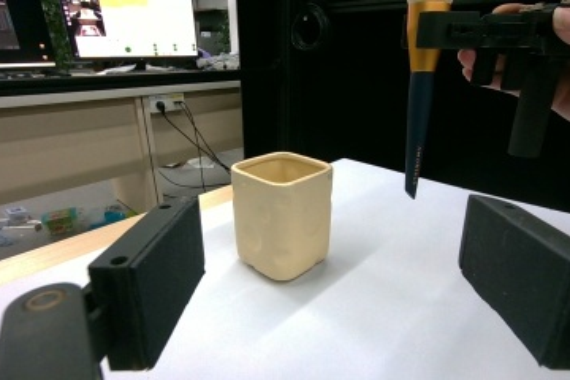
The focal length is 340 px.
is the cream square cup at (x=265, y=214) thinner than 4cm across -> No.
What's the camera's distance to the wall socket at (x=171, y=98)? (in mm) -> 1505mm.
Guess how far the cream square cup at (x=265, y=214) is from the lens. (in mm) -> 311mm.
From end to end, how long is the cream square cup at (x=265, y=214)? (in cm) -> 13.7cm.
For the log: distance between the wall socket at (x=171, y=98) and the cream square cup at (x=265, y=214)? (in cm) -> 137.9cm.
